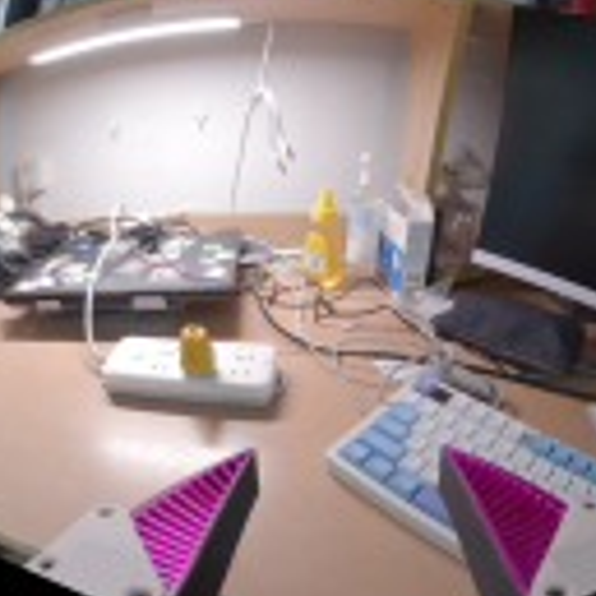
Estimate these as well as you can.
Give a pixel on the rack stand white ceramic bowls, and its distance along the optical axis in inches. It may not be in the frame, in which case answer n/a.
n/a

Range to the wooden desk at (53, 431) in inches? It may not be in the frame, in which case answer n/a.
roughly 12.7 in

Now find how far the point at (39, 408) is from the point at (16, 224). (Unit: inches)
roughly 20.2 in

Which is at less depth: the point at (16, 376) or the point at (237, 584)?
the point at (237, 584)

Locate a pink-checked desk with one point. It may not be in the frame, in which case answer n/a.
n/a

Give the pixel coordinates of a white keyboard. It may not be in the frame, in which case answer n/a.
(468, 431)

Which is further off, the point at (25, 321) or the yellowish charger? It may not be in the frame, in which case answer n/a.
the point at (25, 321)

